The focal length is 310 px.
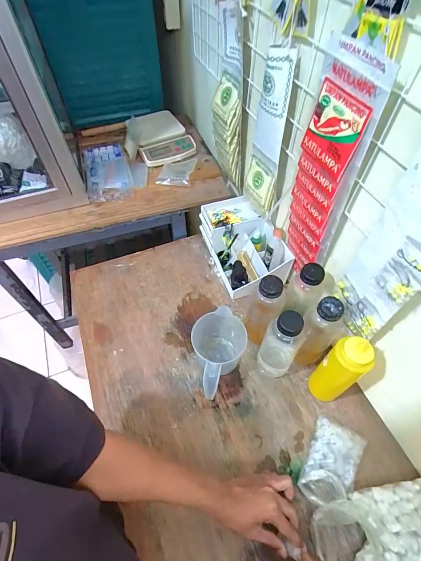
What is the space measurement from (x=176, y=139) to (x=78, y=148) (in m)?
0.318

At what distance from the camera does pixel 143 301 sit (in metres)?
0.729

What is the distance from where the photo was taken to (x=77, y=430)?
320mm

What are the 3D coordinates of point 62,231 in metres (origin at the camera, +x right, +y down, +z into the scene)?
(-0.363, -0.119, 0.756)

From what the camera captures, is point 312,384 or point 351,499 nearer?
point 351,499

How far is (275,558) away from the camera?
1.508 ft

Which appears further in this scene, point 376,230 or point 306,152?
point 306,152

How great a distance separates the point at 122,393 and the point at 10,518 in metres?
0.415

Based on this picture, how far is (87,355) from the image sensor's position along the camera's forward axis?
25.73 inches

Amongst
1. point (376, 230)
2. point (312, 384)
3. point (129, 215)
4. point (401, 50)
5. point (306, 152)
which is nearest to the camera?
point (401, 50)

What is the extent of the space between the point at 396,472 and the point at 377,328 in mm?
269

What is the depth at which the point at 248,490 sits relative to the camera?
46.3 centimetres

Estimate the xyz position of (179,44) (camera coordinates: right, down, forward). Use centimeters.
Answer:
(-7.8, -59.5, 78.0)

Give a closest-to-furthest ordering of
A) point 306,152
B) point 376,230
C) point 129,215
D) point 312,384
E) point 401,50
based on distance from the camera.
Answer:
point 401,50, point 376,230, point 306,152, point 312,384, point 129,215

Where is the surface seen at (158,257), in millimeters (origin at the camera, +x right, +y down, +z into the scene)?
(-136, -59, 816)

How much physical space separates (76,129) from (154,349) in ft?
2.607

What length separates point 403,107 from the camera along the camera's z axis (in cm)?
35.5

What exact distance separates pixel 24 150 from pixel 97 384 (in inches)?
23.05

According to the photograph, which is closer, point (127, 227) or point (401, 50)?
point (401, 50)

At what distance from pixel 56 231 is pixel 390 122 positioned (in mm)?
708

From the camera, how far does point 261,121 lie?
1.923ft

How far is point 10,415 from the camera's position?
0.237 meters

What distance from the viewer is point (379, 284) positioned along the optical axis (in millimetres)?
416
